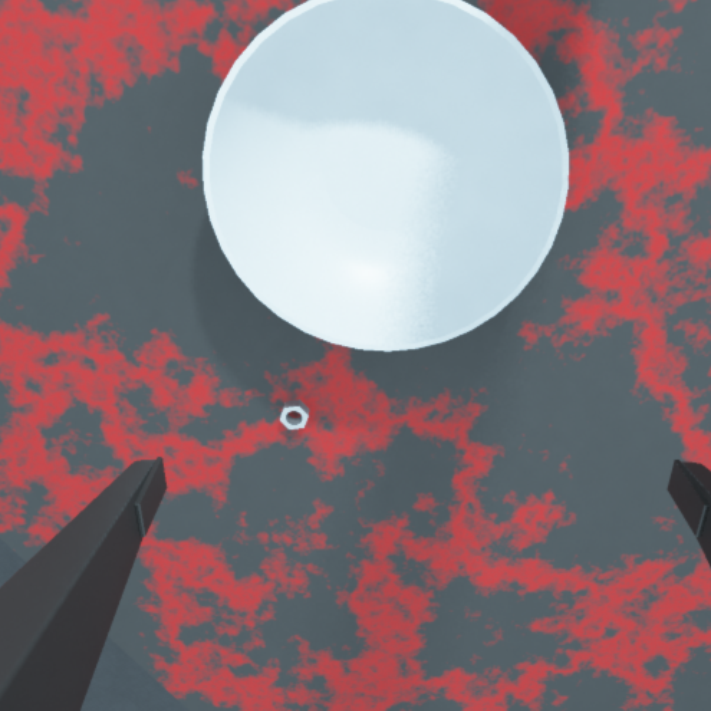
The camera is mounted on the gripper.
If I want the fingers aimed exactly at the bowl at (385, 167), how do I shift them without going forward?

Left: 0.5 cm, up: 1.0 cm

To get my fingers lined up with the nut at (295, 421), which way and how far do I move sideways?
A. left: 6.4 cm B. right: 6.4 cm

A

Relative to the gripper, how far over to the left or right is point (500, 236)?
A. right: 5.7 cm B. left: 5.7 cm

A

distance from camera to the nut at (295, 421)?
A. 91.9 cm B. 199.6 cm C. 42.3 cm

C

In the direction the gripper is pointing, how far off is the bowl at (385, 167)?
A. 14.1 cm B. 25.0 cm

B

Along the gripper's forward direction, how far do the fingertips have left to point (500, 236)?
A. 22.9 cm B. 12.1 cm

A

